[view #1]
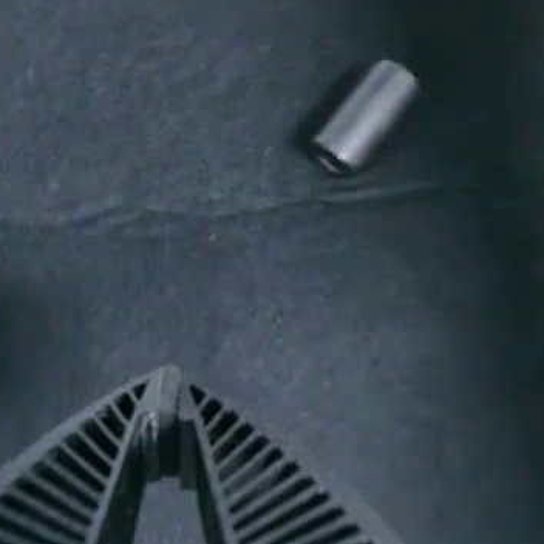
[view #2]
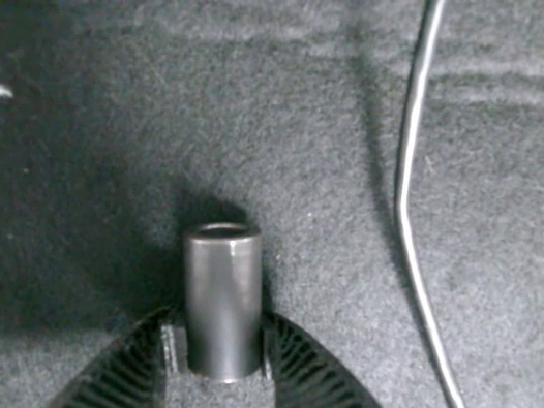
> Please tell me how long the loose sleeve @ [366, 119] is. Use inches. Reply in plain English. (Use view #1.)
Around 1.5 inches, longest side.
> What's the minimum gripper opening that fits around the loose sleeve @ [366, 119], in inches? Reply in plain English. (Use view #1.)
0.7 inches wide.
